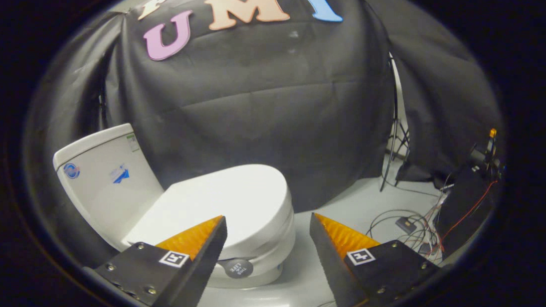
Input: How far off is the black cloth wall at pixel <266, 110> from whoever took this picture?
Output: About 26.2 inches.
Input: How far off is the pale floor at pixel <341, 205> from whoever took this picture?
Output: About 28.4 inches.
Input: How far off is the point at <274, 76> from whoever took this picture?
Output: About 24.4 inches.
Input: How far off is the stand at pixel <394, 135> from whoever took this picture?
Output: About 28.7 inches.
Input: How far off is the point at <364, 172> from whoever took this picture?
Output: About 32.8 inches.
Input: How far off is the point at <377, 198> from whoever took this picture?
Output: About 27.0 inches.
